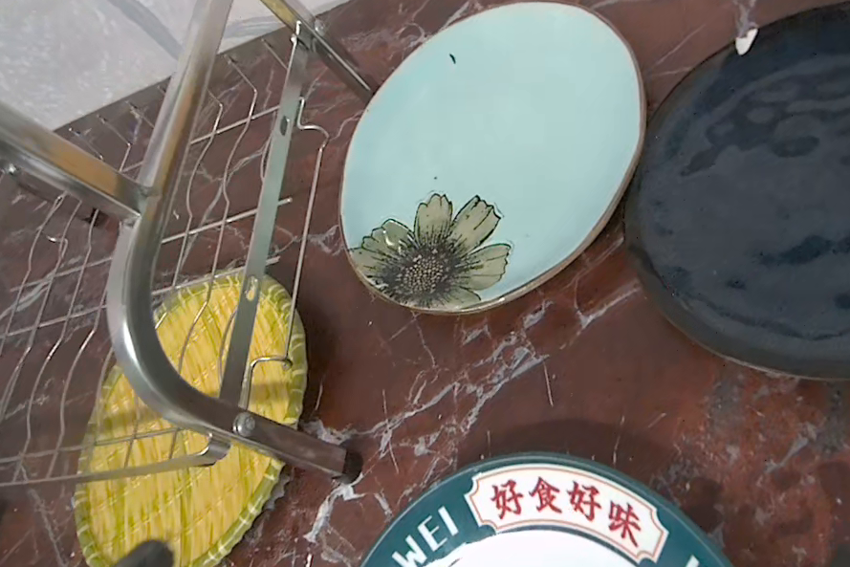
Operator: If the dish rack at (x=147, y=211) swapped spots with whatever lies at the centre of the frame, would the dish rack at (x=147, y=211) head right or left?
Robot: right
Operator: To protect a centred gripper from the dish rack at (x=147, y=211), on which side should a bumper pad go, left or right?
Robot: left
